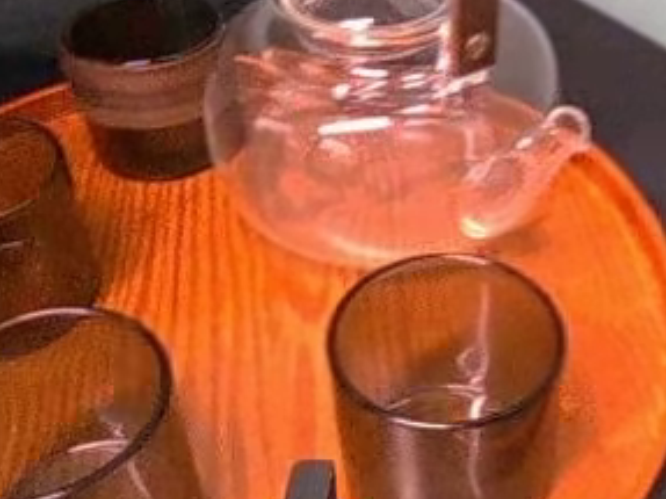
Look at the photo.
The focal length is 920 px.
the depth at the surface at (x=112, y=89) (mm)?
382 mm
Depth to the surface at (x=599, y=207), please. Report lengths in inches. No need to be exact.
15 in
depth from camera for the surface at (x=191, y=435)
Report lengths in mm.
306 mm
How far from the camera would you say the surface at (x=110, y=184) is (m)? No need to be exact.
0.42 m
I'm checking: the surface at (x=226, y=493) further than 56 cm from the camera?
Nope
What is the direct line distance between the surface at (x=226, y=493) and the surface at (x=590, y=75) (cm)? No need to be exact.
30 cm
